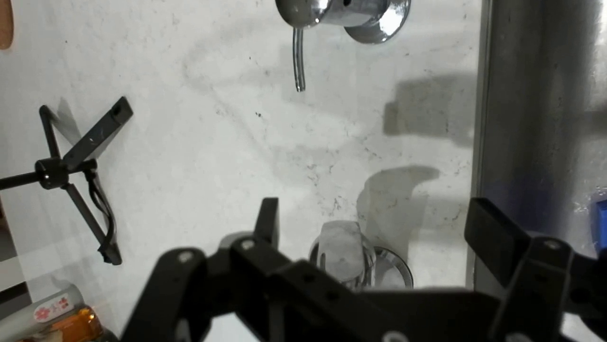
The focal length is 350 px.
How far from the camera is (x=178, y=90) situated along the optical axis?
38.3 centimetres

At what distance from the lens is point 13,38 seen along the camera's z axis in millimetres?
641

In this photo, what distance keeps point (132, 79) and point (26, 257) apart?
0.936 m

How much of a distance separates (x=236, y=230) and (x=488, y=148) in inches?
10.29

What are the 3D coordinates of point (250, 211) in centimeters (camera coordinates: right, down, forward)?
(-5.8, 4.1, 36.0)

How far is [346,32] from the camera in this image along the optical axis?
0.245m

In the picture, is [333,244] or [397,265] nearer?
[333,244]

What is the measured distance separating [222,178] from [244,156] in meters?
0.047

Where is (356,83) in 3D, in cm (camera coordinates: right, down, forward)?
(3.7, -6.5, 25.4)

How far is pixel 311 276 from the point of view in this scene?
92 mm

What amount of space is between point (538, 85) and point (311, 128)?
227 millimetres

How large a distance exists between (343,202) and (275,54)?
0.136 metres

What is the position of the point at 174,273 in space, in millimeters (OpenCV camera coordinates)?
(-38, 29, 99)

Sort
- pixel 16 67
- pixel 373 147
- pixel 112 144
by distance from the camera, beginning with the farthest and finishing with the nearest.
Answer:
pixel 16 67
pixel 112 144
pixel 373 147

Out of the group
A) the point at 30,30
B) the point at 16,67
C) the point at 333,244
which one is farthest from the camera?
the point at 16,67

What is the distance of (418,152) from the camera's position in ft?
0.785

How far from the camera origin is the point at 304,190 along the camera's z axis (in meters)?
0.309

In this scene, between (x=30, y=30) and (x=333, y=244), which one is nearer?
(x=333, y=244)

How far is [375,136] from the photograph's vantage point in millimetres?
255

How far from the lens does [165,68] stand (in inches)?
15.24

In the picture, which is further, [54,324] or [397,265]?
[54,324]

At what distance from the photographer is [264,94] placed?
30.9cm

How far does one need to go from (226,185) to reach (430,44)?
24.4 centimetres
